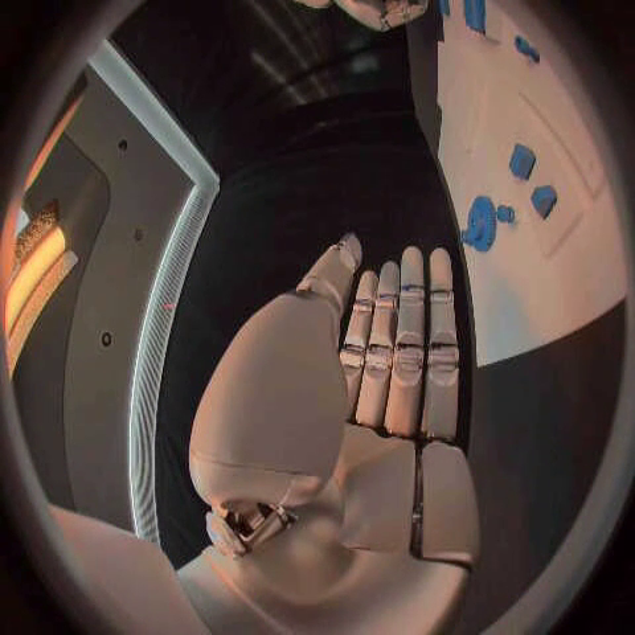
> What's the depth to point (336, 179)?
a: 92 cm
b: 173 cm
a
> Is it the case that point (224, 287) is closer to the camera than point (282, 173)?
a: Yes
b: No
a
> what depth is point (283, 159) at
a: 122 cm
b: 65 cm
c: 232 cm
a
